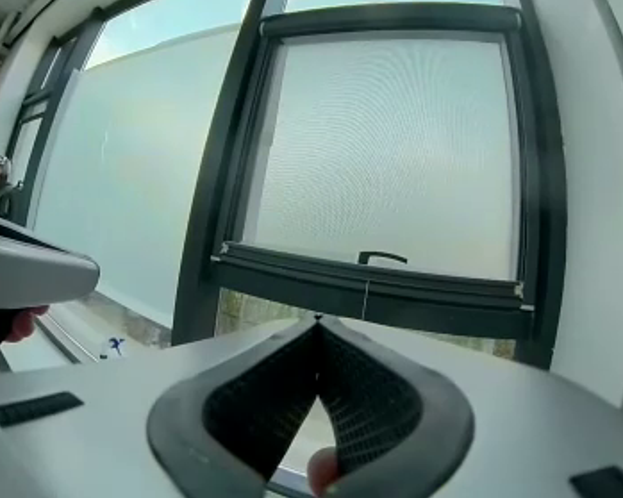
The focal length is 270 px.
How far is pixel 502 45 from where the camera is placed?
0.560m

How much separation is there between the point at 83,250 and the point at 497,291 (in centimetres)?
163.3

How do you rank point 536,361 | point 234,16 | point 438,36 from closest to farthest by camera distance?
point 536,361, point 438,36, point 234,16

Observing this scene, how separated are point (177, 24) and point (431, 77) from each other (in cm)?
126.4

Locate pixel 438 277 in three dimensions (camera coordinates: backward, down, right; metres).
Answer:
(-0.604, 0.074, 0.293)

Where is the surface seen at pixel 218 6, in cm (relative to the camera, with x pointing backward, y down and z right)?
(-89.5, -110.2, -45.4)

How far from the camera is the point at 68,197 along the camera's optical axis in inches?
46.47

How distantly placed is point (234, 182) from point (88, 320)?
3.681 feet

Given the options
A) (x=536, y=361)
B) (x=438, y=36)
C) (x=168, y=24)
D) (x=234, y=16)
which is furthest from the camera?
(x=168, y=24)

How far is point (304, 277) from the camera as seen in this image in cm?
68.8

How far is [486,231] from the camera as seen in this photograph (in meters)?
0.624

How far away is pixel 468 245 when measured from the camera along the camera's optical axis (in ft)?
2.097

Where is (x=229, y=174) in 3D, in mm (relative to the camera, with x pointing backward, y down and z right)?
(-754, -215, -245)

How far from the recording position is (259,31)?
0.714 metres

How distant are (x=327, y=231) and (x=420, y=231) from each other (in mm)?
249

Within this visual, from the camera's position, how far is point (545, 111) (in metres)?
0.470

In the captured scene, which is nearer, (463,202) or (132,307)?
(463,202)

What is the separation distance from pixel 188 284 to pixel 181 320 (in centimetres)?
11.1

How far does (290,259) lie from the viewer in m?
0.715

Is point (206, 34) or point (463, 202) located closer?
point (463, 202)

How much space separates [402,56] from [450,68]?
0.159m

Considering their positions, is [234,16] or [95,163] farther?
[95,163]

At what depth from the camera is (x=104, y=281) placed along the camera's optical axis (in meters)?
1.052
